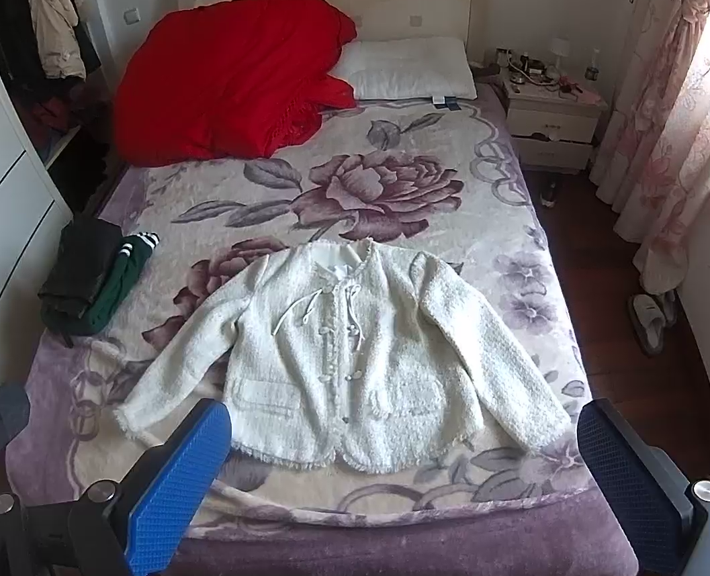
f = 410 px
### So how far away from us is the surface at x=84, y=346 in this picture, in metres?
roughly 0.856 metres

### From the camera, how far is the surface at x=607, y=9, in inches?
roughly 47.7 inches

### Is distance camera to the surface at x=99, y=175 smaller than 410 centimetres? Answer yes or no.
yes

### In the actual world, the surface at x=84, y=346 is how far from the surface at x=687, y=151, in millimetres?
roughly 1824 millimetres

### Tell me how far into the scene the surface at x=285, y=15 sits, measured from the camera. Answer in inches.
roughly 47.0 inches

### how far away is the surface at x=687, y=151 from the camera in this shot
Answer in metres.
roughly 0.969 metres

